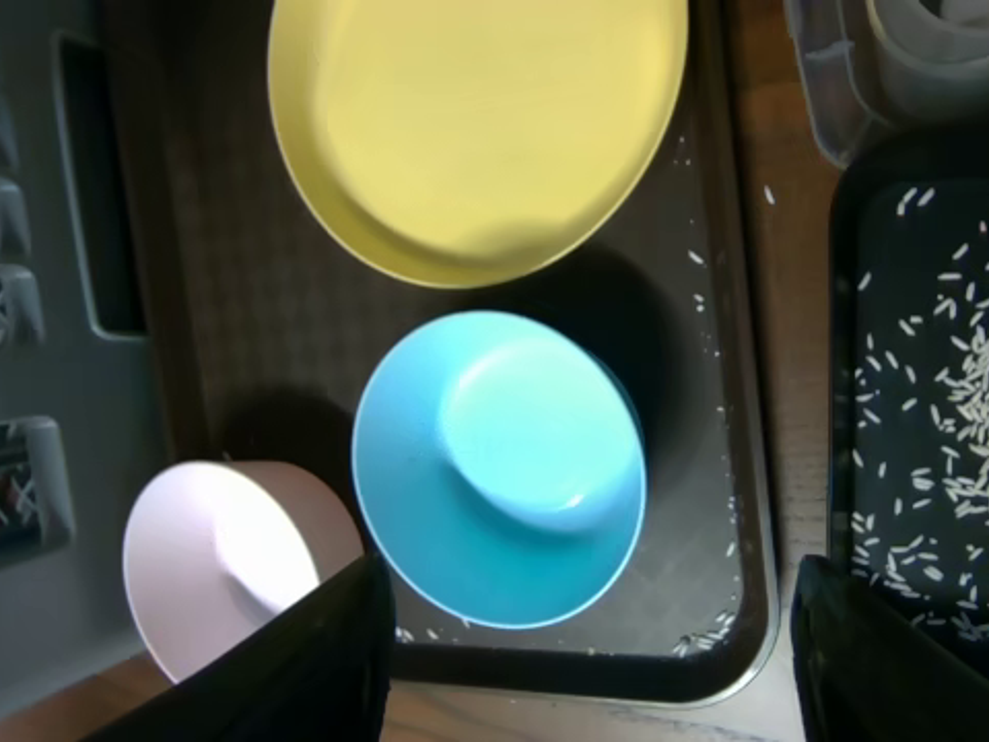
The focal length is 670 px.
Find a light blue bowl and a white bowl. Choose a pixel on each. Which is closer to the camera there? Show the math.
Light blue bowl: at (497, 440), depth ≈ 29.3 cm
White bowl: at (242, 534), depth ≈ 34.4 cm
Depths: 29.3 < 34.4
Closer to the camera: light blue bowl
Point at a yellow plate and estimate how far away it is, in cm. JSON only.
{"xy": [470, 112], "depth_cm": 27.8}
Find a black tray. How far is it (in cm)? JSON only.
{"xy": [277, 320], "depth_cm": 32.8}
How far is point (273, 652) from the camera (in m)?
0.066
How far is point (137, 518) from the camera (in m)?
0.309
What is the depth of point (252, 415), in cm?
34.0
